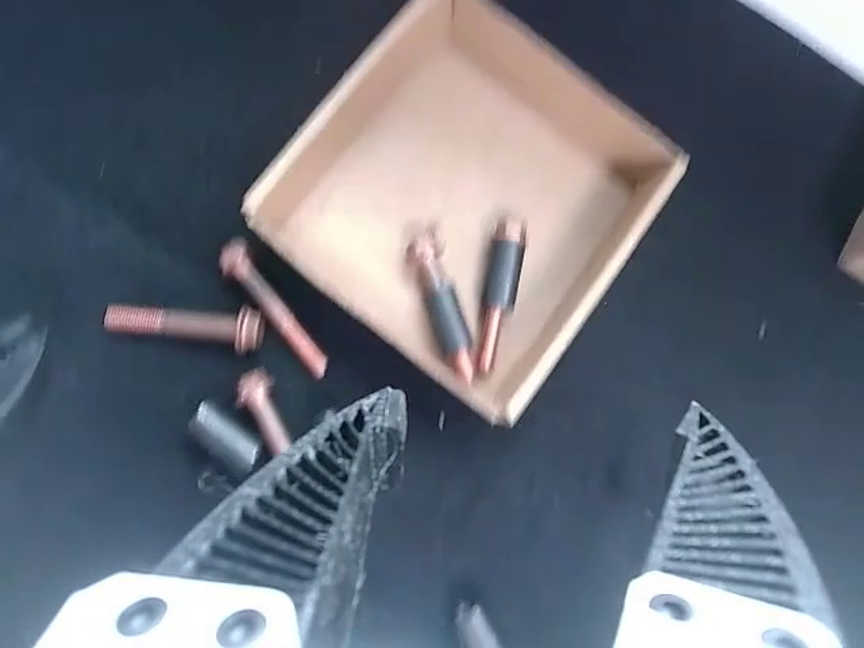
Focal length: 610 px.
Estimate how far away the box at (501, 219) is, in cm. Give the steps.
Physical size ≈ 15.7 cm
Opposite edges: (334, 87), (600, 298)
Size in the image = √((600 - 334)² + (298 - 87)²) = 340 px
Depth = focal length × physical size / size in the image = 610 × 15.7 / 340 = 28.2 cm
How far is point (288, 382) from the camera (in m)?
0.315
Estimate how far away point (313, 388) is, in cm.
31.5
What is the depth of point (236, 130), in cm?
33.0
